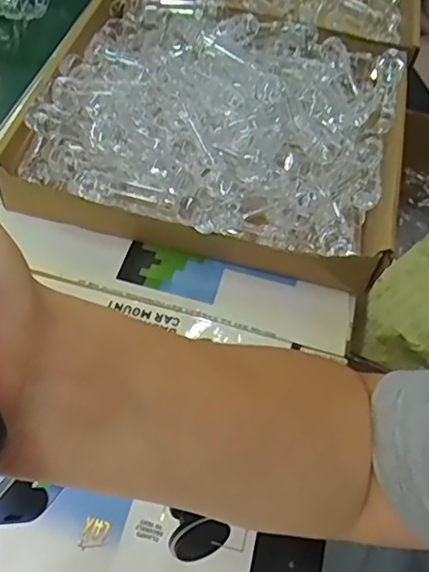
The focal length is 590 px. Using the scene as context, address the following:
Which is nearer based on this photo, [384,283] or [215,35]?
[215,35]

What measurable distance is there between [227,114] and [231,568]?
1.052ft

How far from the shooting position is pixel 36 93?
1.542 feet

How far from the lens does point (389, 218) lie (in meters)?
0.427

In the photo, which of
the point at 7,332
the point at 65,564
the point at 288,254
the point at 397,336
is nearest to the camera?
the point at 7,332

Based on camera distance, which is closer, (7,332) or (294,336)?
(7,332)

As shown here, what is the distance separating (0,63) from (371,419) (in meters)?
0.586

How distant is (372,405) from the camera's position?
0.307 metres

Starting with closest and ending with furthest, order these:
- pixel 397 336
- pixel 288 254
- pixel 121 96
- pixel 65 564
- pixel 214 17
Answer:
pixel 65 564 < pixel 288 254 < pixel 121 96 < pixel 214 17 < pixel 397 336

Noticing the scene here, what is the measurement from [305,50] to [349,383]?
1.158 feet

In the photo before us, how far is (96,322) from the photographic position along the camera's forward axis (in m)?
0.187

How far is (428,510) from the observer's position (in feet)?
0.897

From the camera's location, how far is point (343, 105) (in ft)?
1.673

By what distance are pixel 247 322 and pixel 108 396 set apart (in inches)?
10.19

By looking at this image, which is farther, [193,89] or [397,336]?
[397,336]

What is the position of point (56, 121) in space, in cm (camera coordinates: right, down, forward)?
(-12.1, -12.6, 44.7)

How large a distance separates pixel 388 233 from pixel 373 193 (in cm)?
6.0

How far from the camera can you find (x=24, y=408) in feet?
0.537

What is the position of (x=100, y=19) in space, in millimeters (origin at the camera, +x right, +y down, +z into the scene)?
(-112, -263, 572)

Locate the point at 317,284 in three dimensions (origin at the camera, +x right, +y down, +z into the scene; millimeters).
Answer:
(82, -1, 463)

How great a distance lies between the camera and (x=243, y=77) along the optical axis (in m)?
0.460

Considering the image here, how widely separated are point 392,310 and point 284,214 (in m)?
0.283

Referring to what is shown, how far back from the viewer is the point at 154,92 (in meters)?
0.473
